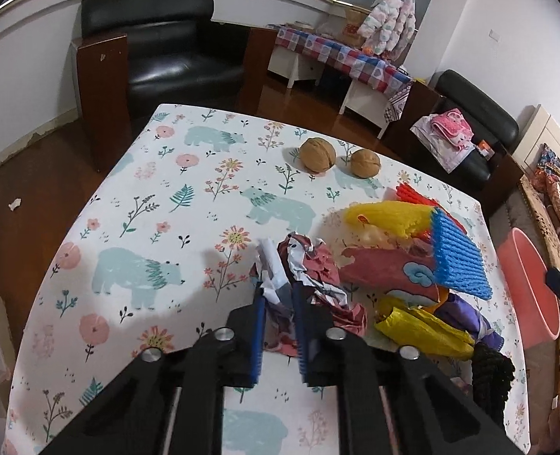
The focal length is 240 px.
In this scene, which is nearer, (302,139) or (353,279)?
(353,279)

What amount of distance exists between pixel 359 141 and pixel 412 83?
1.816 ft

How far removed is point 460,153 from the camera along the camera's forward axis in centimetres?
107.1

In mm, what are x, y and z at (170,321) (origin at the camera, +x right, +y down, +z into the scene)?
(-65, 56, 123)

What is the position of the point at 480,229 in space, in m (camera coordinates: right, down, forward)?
(0.313, 0.003, 0.276)

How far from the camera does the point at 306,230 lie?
193mm

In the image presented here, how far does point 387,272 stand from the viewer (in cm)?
14.3

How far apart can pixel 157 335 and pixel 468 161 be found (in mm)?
1619

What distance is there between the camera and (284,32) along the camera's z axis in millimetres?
1452

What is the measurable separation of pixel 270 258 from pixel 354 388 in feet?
0.276

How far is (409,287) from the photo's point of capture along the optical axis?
0.432 feet

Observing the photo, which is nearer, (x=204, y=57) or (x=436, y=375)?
(x=436, y=375)

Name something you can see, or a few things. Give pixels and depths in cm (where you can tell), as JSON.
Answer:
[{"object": "yellow foam net", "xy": [391, 218]}, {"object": "bear-and-flower tablecloth", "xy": [135, 215], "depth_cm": 16.0}, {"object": "crumpled red-and-white paper wad", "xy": [310, 273], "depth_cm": 13.2}, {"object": "yellow wrapper", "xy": [423, 331], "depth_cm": 13.0}, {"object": "blue foam net", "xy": [459, 261]}]

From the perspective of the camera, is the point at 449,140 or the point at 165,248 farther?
the point at 449,140

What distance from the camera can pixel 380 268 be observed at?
0.148 meters

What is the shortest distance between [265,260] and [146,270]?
81 mm

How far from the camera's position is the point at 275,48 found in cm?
161.5

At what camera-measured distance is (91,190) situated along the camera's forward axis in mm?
712
